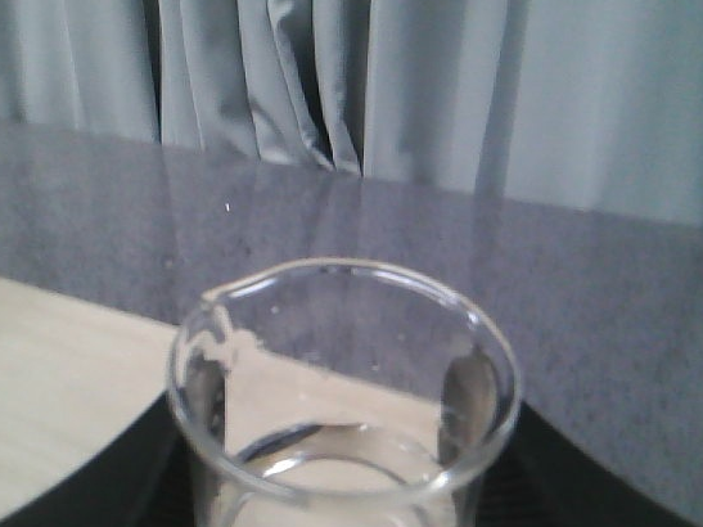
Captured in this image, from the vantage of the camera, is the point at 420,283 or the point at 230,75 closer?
the point at 420,283

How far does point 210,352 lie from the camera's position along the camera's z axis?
0.335 ft

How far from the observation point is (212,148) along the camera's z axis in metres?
0.63

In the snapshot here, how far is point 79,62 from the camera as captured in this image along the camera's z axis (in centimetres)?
65.5

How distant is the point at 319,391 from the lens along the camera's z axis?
11.9cm

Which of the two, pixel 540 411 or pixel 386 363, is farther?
pixel 540 411

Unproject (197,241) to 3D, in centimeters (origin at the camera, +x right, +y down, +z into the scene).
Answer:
(-10.5, -1.5, 42.8)

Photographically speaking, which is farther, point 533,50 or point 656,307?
point 533,50

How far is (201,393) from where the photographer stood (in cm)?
9.9

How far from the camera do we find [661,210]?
50.8 cm

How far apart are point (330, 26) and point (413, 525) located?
0.51 m

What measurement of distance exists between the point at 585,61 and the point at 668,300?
0.22 m

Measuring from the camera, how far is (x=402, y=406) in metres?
0.12

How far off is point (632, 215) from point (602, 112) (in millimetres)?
87

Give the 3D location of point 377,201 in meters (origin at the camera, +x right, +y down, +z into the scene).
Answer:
(0.021, -0.052, 0.522)

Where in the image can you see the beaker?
[350, 415]

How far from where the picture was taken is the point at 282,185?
0.55m

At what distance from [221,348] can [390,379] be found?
1.25 inches
